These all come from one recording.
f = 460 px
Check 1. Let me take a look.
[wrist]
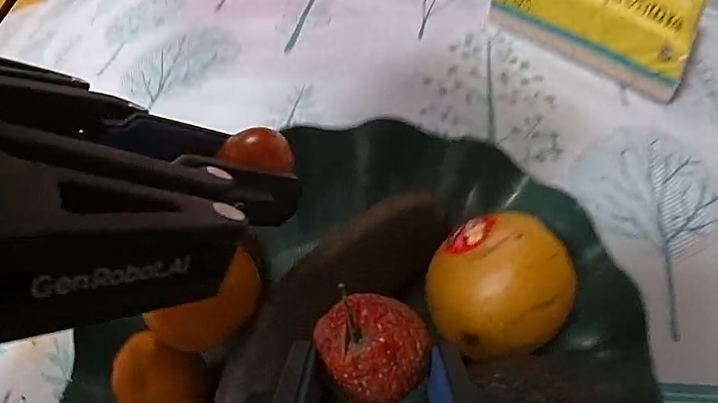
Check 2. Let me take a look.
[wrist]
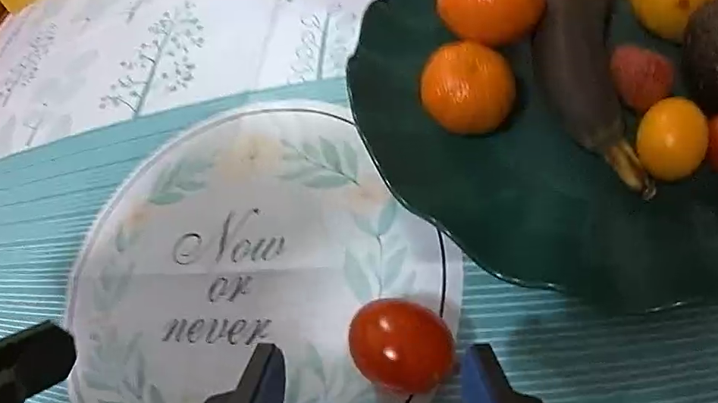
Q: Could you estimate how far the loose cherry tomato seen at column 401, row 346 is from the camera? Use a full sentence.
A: The distance between the lens and the loose cherry tomato seen at column 401, row 346 is 13.9 centimeters.
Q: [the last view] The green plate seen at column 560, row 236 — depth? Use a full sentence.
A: From where the picture was taken, the green plate seen at column 560, row 236 is about 15.8 centimeters away.
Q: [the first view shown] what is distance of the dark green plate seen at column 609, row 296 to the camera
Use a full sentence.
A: The picture puts the dark green plate seen at column 609, row 296 at a depth of 16.1 centimeters.
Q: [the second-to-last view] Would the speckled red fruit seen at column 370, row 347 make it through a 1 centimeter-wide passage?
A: no
